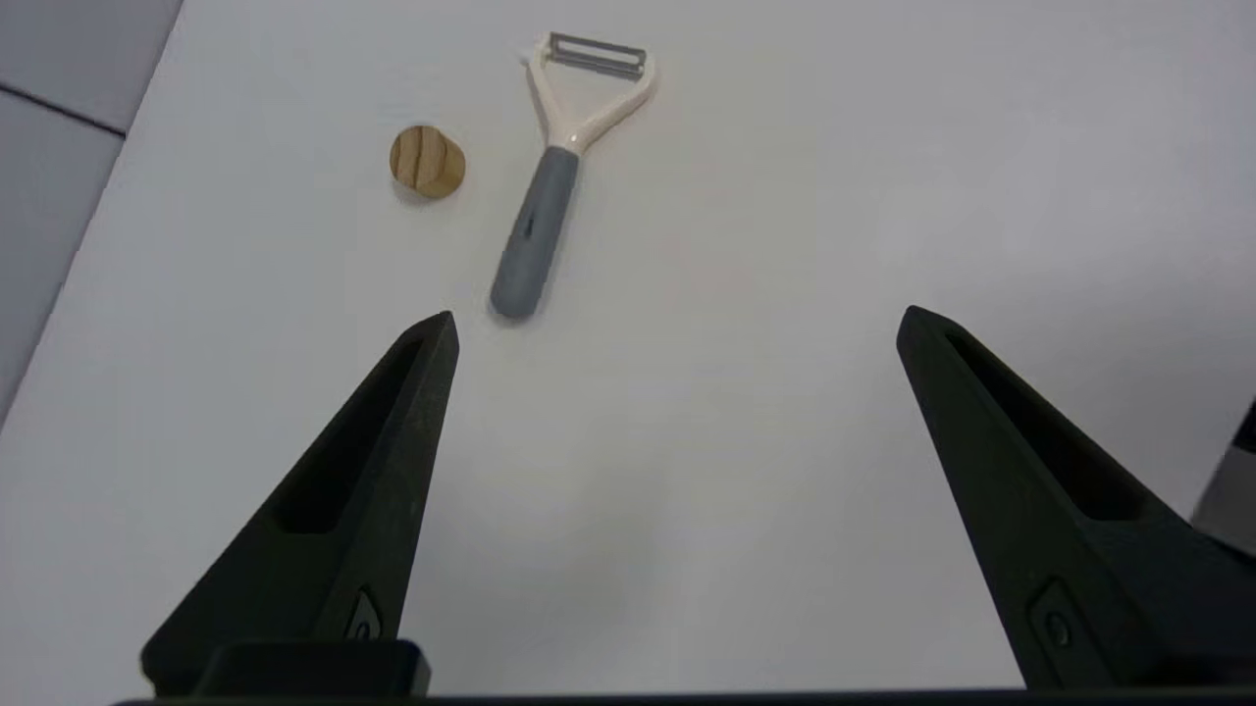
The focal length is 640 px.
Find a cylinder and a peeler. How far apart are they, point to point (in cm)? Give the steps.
Cylinder: at (427, 162), depth ~ 31.4 cm
Peeler: at (560, 168), depth ~ 30.5 cm
Gap in the image plane ~ 6.8 cm
Depth gap = 31.4 - 30.5 = 0.9 cm
Total distance = sqrt(gap in the image plane**2 + depth gap**2) = sqrt(6.8**2 + 0.9**2) = 6.9 cm
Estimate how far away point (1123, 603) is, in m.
0.068
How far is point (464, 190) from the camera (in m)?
0.334
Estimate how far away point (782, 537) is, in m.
0.297
